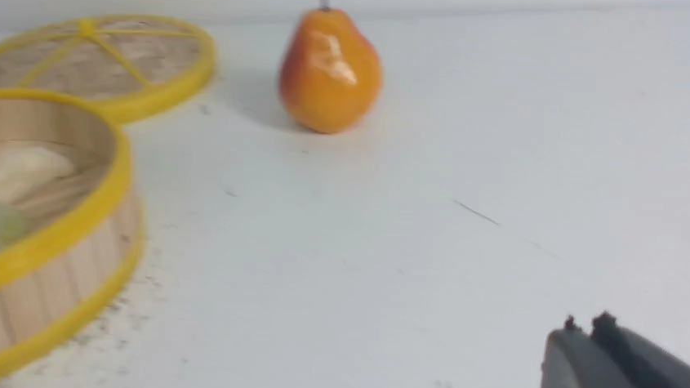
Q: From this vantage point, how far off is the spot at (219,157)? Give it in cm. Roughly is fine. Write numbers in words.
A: Fifty-five centimetres.
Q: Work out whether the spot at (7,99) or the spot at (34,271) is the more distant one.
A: The spot at (7,99).
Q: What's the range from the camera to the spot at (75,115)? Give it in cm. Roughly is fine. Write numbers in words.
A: Forty-nine centimetres.
